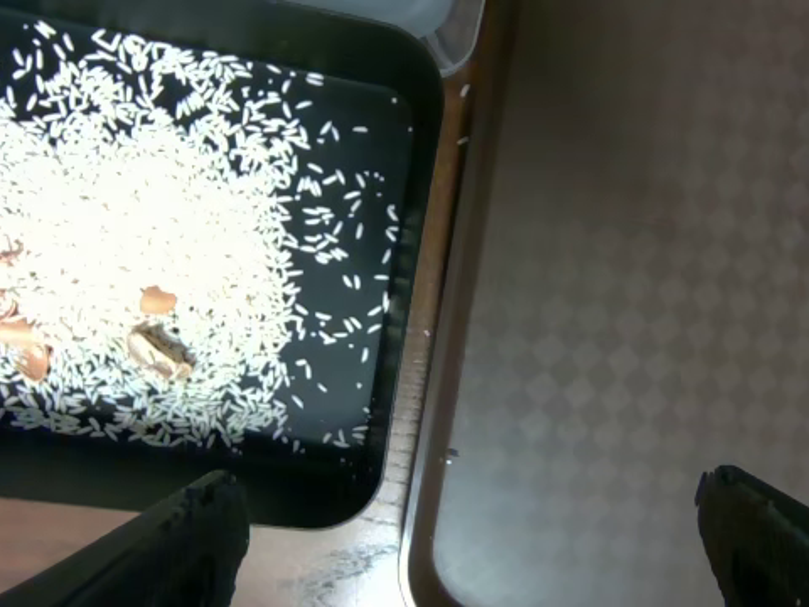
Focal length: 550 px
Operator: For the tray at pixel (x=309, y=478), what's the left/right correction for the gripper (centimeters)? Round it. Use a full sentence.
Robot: The lateral offset of the tray at pixel (x=309, y=478) from the gripper fingertips is 7 cm to the left.
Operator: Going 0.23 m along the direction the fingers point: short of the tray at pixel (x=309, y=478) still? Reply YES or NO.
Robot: NO
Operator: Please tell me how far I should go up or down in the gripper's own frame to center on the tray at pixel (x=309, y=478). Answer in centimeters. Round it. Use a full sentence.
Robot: For the arm to point straight at the tray at pixel (x=309, y=478), its up/down shift in gripper coordinates is 10 cm down.
